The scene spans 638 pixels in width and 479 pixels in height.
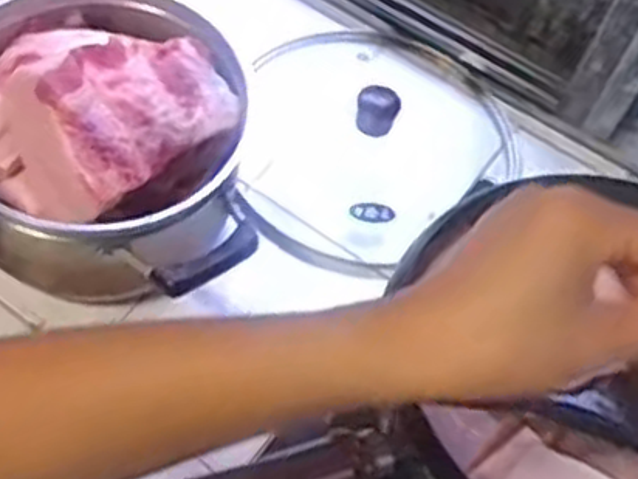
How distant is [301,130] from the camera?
915 mm

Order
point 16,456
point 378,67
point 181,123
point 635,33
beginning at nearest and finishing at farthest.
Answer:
point 16,456, point 181,123, point 635,33, point 378,67

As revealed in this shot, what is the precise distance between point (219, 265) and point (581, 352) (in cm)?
36.5

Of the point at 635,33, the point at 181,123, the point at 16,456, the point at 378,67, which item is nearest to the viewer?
the point at 16,456

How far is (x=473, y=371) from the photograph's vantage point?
38.7 cm

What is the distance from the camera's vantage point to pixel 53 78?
69.0cm

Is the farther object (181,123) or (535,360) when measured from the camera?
(181,123)

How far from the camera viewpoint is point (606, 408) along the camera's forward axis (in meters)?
0.648

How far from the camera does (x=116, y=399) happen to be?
1.258 feet

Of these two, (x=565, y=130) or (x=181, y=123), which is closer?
(x=181, y=123)

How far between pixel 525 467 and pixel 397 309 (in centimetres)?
28.1

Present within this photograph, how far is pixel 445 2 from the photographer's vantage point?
39.52 inches

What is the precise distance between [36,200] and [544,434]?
15.93 inches

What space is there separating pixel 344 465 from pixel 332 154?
1.393 feet

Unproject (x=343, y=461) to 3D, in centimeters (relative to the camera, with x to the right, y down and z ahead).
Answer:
(1.1, 11.2, 53.1)

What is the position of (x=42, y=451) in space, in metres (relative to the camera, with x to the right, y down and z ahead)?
(-0.107, 0.083, 0.386)

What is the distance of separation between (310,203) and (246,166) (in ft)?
0.212

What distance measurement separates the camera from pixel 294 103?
0.923 m

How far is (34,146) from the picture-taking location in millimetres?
763

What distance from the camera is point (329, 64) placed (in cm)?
94.7

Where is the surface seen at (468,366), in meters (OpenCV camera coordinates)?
(0.053, 0.046, 0.387)

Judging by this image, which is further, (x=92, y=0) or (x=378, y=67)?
(x=378, y=67)

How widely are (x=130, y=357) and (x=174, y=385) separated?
0.020 metres
